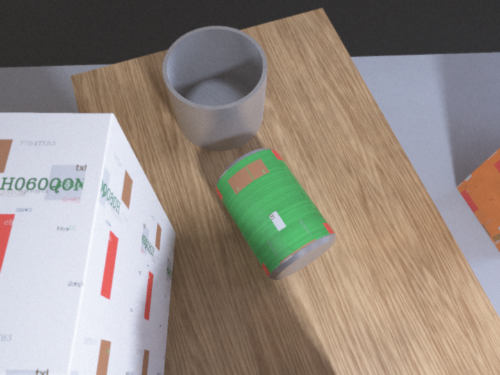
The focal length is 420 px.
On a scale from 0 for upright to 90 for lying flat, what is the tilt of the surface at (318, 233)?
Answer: roughly 66 deg
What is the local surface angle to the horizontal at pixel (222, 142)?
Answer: roughly 88 deg
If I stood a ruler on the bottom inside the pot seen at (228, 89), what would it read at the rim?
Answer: roughly 7.9cm
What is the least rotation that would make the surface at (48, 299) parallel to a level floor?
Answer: roughly 0 deg
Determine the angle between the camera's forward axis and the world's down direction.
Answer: roughly 24 deg
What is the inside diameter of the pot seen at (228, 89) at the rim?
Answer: roughly 9.7cm
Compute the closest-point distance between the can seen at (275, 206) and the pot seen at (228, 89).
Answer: roughly 4.3cm
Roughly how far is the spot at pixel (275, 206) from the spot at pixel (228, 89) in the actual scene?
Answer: roughly 19.5cm
